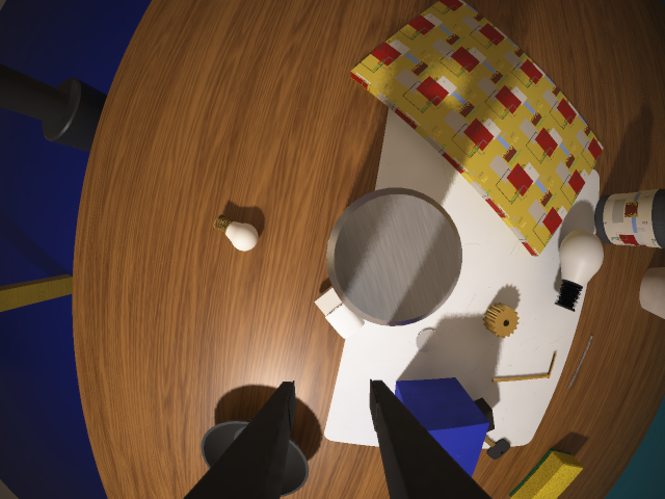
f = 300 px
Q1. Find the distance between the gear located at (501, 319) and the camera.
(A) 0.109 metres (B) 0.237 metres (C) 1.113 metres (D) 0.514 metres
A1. B

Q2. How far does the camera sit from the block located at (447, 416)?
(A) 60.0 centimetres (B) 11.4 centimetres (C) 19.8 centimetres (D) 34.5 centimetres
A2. C

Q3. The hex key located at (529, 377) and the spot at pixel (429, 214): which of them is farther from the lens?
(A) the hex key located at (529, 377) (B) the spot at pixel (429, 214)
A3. A

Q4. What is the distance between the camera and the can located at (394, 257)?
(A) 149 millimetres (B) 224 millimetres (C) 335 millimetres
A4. A

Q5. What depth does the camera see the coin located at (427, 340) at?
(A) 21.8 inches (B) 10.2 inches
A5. B

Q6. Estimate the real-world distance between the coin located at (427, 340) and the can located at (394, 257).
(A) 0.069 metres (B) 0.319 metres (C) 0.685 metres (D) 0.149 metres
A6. D

